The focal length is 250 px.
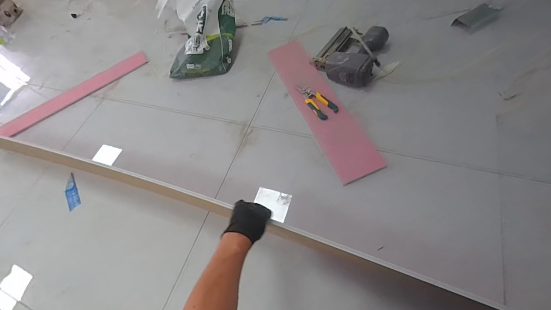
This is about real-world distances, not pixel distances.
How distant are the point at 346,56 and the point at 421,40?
1.639ft

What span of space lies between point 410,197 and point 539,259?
371mm

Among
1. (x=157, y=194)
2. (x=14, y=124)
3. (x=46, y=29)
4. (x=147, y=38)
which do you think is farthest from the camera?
(x=46, y=29)

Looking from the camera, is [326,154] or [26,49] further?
[26,49]

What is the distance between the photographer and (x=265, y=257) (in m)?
0.680

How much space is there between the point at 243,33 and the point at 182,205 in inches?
31.06

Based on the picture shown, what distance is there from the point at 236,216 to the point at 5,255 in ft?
2.979

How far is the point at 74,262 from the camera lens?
0.787m

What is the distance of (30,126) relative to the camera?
3.372ft

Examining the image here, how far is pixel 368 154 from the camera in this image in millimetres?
746

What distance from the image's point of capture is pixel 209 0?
0.966 meters

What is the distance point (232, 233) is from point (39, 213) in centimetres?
86.5

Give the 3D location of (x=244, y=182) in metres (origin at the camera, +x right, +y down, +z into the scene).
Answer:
(-0.099, 0.088, 0.802)

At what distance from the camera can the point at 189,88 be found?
1.038 m

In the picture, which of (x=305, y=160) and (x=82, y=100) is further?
(x=82, y=100)

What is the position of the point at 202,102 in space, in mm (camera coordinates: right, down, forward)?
(-299, -214, 1017)

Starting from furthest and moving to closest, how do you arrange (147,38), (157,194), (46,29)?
(46,29) → (147,38) → (157,194)

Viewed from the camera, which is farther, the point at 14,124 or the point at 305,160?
the point at 14,124

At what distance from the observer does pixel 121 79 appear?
115.7cm

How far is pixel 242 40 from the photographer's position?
111.5 cm

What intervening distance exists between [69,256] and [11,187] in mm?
417

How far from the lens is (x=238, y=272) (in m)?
0.407

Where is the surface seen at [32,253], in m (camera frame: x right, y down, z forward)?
(-0.808, 0.328, 0.828)
